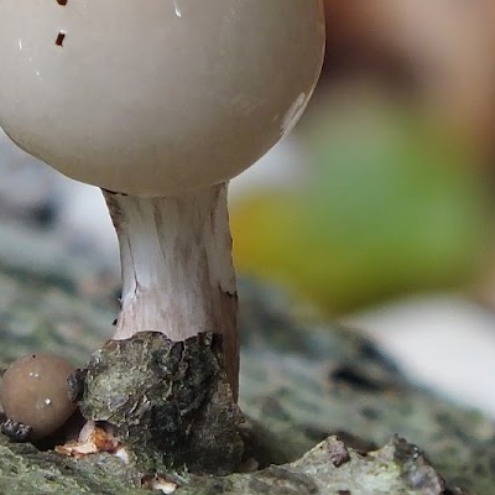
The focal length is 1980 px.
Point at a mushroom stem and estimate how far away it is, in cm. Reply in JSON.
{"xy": [176, 267], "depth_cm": 10.5}
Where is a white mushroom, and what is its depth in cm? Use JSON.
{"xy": [156, 66], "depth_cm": 9.6}
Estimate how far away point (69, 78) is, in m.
0.096
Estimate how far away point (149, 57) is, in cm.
9.6
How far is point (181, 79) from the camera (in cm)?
9.7
